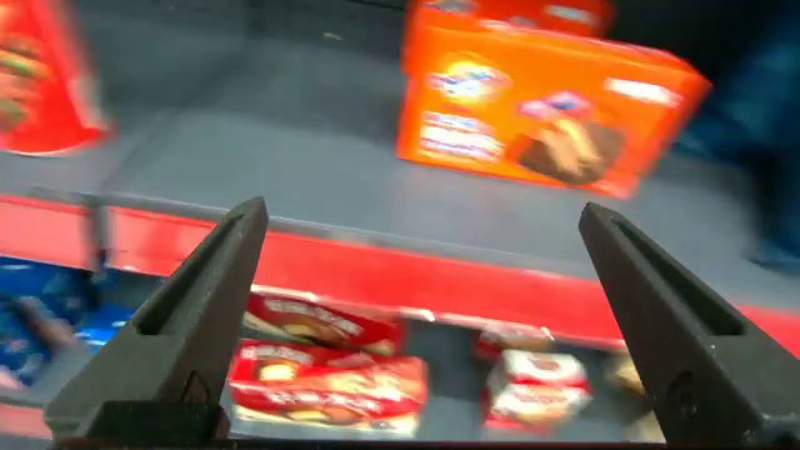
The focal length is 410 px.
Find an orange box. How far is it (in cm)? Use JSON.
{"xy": [548, 108], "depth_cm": 29.4}
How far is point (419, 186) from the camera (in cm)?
31.1
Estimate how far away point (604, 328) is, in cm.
27.7
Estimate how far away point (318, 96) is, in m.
0.389
